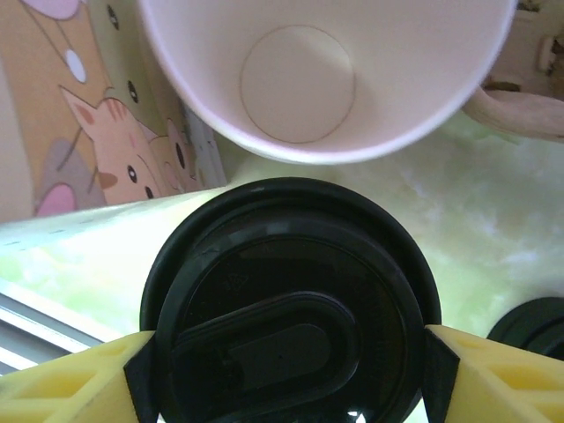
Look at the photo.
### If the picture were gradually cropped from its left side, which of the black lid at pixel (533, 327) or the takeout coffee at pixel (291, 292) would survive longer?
the black lid

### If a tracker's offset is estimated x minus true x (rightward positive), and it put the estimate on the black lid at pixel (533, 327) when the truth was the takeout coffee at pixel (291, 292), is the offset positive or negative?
positive

